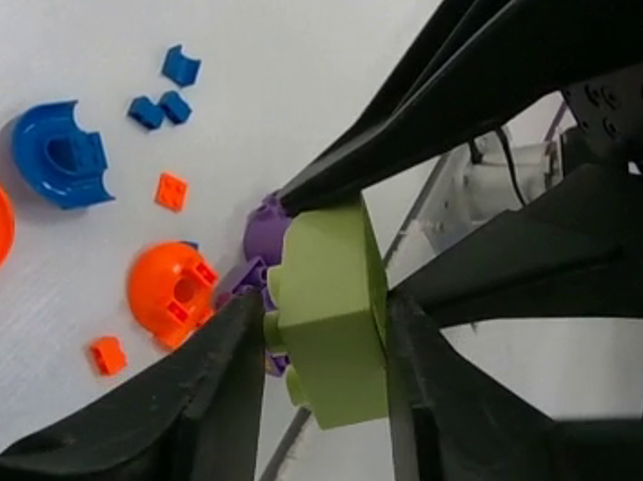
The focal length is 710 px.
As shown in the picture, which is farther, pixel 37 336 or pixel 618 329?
pixel 618 329

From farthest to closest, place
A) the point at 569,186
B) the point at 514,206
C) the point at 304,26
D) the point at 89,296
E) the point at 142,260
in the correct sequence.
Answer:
the point at 514,206
the point at 304,26
the point at 142,260
the point at 89,296
the point at 569,186

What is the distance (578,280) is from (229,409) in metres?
0.08

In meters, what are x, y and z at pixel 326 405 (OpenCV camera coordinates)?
(0.001, 0.036, 0.155)

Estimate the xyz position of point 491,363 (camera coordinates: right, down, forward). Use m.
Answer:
(0.156, 0.113, 0.650)

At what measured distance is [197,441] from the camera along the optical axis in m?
0.09

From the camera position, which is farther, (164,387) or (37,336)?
(37,336)

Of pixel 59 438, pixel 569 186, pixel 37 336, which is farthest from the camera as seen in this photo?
pixel 37 336

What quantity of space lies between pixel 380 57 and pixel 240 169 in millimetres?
187

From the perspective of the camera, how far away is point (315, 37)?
0.48m

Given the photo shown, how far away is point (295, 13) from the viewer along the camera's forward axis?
18.35 inches

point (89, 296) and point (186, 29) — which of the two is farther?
point (186, 29)

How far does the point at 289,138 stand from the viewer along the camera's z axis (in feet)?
1.48

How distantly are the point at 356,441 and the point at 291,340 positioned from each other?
0.35 metres

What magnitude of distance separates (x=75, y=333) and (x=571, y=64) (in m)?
0.27

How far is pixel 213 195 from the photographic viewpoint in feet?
1.31

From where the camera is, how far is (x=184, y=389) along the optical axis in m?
0.10

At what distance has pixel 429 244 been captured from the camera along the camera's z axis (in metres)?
0.57

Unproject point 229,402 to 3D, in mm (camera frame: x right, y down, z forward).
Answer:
(-14, 25, 112)

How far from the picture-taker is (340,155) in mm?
165

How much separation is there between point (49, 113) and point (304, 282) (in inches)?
8.27

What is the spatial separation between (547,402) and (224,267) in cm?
47.7

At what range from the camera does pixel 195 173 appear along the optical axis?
389 mm
